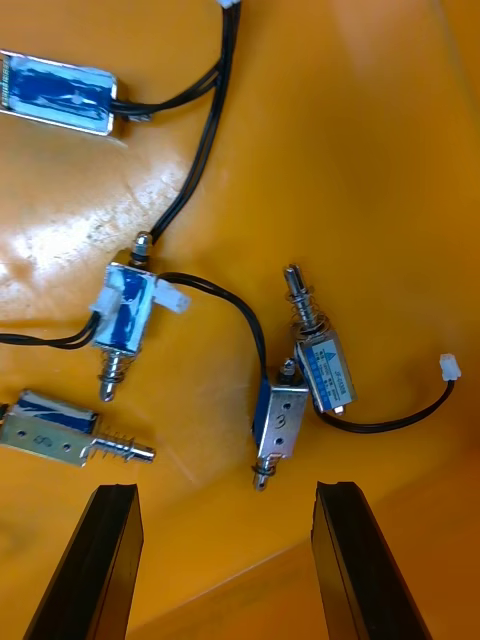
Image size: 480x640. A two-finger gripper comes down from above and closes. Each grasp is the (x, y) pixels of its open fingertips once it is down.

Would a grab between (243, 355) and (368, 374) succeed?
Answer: Yes

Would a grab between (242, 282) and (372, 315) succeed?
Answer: Yes

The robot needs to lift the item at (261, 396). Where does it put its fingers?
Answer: [[228, 380], [370, 396]]

